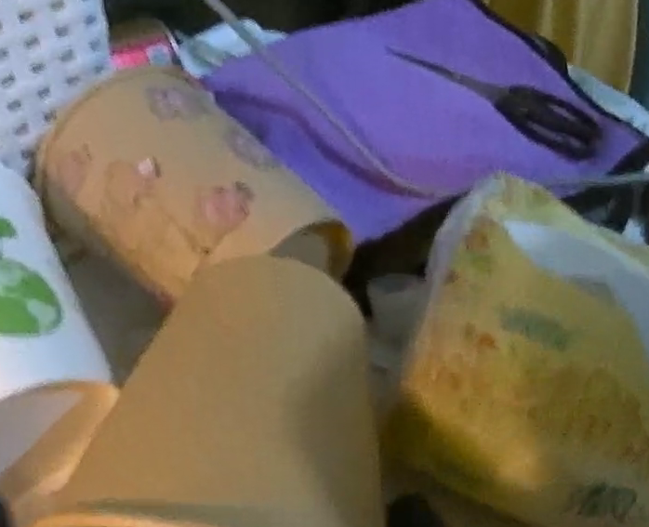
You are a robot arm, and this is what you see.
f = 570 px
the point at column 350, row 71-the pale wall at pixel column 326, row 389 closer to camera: not found
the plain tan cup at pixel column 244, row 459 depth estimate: 81 mm
